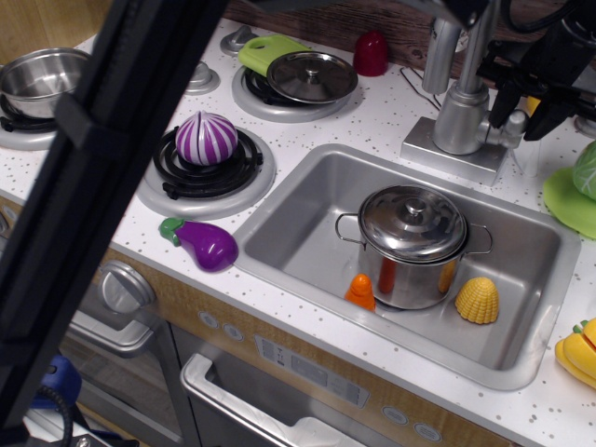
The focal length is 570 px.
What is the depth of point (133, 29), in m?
0.148
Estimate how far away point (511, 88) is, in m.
0.431
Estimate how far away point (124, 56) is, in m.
0.149
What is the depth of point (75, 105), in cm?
16.0
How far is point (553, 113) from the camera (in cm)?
43.6
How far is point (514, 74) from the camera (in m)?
0.431
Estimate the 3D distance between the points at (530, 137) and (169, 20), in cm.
39.0
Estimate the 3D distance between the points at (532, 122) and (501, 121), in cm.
3.2
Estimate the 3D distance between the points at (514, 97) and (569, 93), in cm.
3.9
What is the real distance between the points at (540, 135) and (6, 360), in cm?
42.0
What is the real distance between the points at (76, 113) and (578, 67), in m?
0.365
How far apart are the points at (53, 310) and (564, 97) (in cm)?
39.6
